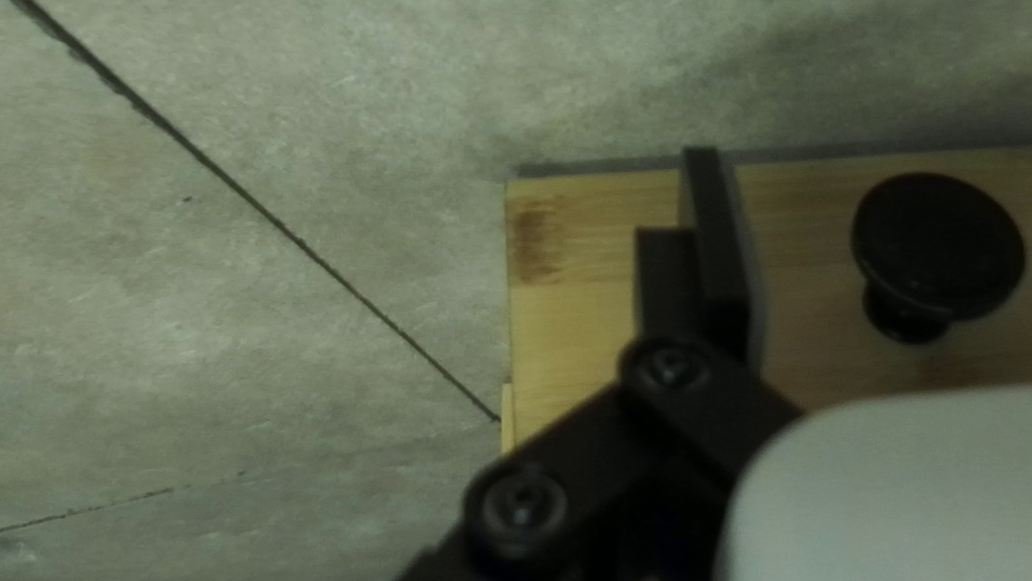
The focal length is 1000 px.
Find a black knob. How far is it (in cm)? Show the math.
Position in the image: (935, 242)
Edges: (897, 175), (965, 320)
Size in the image = √((965 - 897)² + (320 - 175)²) = 160 px
True size ≈ 3.0 cm
Depth = focal length · true size / size in the image = 1000 · 3.0 / 160 = 18.8 cm
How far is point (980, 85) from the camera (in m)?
0.216
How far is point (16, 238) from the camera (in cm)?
22.6
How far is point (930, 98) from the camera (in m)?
0.218
